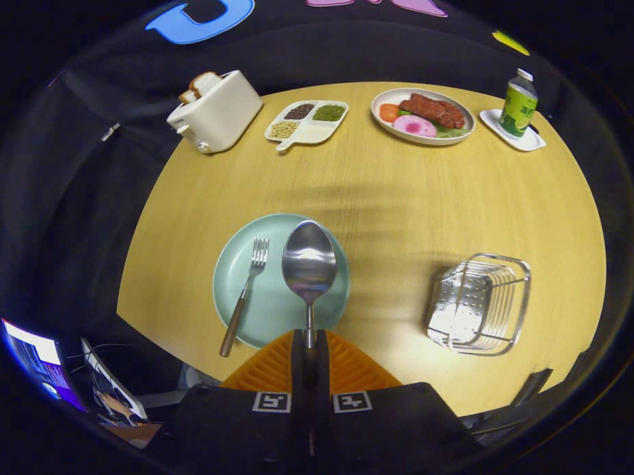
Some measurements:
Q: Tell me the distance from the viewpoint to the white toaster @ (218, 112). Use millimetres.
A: About 377 millimeters.
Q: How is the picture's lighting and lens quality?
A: Brightly lit table, dark surroundings, with wide-angle distortion.
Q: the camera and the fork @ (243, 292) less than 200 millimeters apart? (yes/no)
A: No.
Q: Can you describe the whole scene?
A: A gripper with orange fingers holds a metal spoon over a light wooden table. A pale green plate with a fork resting on it is nearby, with a wire basket to the right and a toaster, food dishes and a bottle along the far side. Dark fabric hangs behind the table.
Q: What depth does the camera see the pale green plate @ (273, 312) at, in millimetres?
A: About 285 millimeters.
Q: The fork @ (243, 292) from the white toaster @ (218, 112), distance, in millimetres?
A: About 420 millimeters.
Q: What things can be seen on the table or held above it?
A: There is a toaster with bread, a divided dish of beans or grains, a plate of food, a drink bottle on a small white dish, a wire basket, a pale green plate, a fork and a spoon.
